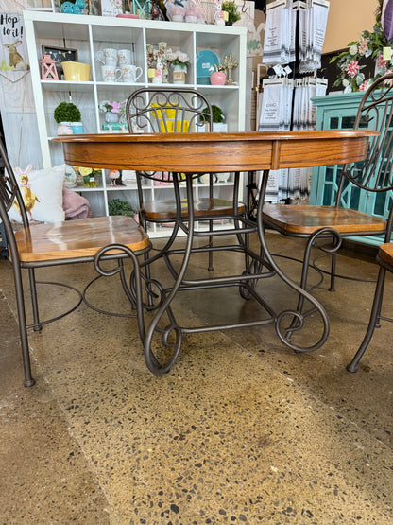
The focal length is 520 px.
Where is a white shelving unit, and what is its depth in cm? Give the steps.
Position in the image: (120, 91)
Edge pixels: (33, 81), (245, 83)
Apparent span = √((245 - 33)² + (83 - 81)²) = 212 px
Real span ≈ 153.3 cm
Distance from the camera = focal length × real span / apparent span = 520 × 153.3 / 212 = 376.0 cm
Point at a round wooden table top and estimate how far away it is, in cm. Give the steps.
Position in the image: (217, 149)
Edge pixels: (64, 152), (376, 135)
Apparent span = √((376 - 64)² + (152 - 135)²) = 312 px
Real span ≈ 111.9 cm
Distance from the camera = focal length × real span / apparent span = 520 × 111.9 / 312 = 186.5 cm
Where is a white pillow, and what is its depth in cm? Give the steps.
Position in the image: (41, 194)
Edge pixels: (35, 220), (45, 169)
Apparent span = √((45 - 35)² + (220 - 169)²) = 52 px
Real span ≈ 33.2 cm
Distance from the camera = focal length × real span / apparent span = 520 × 33.2 / 52 = 332.0 cm
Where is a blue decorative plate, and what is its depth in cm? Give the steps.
Position in the image: (205, 65)
Edge pixels: (201, 83), (209, 49)
Apparent span = √((209 - 201)² + (83 - 49)²) = 35 px
Real span ≈ 26.1 cm
Distance from the camera = focal length × real span / apparent span = 520 × 26.1 / 35 = 387.8 cm
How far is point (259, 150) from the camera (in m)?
1.881
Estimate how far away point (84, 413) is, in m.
1.953
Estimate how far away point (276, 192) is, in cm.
422.9
